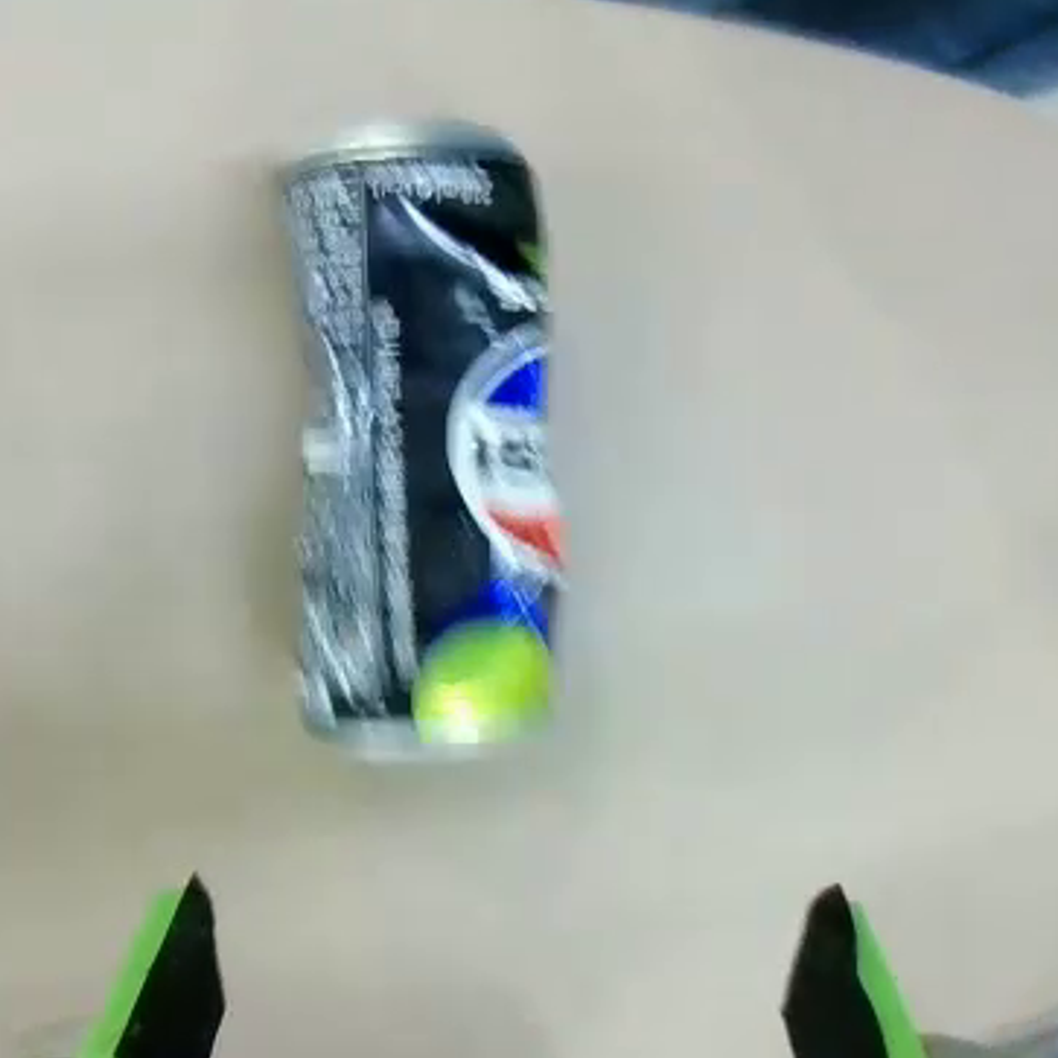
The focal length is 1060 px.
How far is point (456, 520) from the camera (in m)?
0.190
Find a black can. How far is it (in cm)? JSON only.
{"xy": [415, 220], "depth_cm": 17.6}
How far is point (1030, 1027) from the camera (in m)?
0.305
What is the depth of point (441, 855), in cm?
25.0
